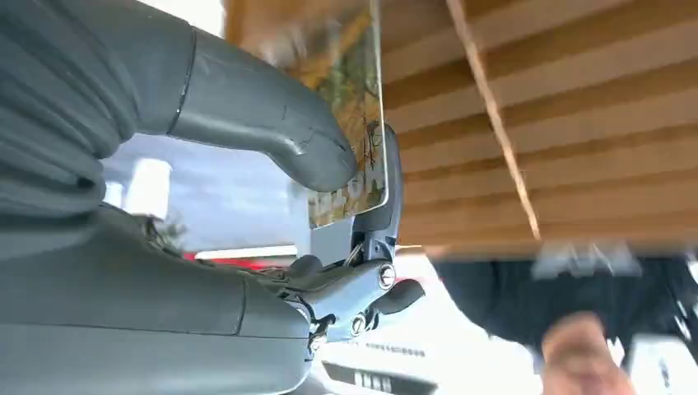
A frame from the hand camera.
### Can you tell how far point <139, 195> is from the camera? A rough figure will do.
102 inches.

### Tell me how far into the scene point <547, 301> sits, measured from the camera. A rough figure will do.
30 inches.

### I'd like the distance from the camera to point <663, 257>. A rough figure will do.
30 inches.

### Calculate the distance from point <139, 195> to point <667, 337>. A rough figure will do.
114 inches.

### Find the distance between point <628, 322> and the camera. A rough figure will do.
29 inches.

